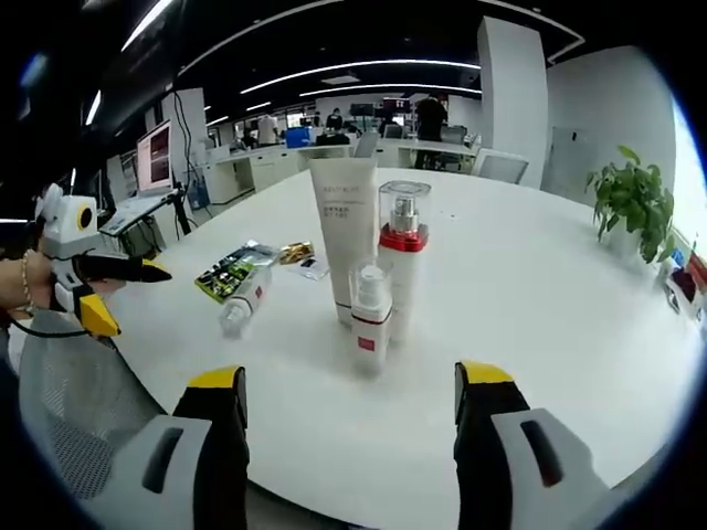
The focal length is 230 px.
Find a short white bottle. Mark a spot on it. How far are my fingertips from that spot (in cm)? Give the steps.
Where the fingertips would meet: at (370, 361), depth ≈ 12.8 cm
Short white bottle: at (369, 276), depth ≈ 16.2 cm
Forward = object depth − fingertip depth = 16.2 − 12.8 = 3.4 cm
Right of the fingertips ≈ 0.2 cm
Down from the fingertips ≈ -4.8 cm
Distance = √(forward² + right² + down²) = √(3.4² + 0.2² + (-4.8)²) = 5.9 cm
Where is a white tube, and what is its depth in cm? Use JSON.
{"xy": [343, 181], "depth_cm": 18.9}
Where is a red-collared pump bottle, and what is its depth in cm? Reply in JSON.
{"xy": [403, 240], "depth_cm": 18.3}
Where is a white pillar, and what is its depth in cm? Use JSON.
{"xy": [506, 107], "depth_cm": 171.5}
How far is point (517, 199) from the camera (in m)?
0.676
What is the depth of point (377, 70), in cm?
408.5
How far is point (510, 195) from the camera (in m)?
0.707
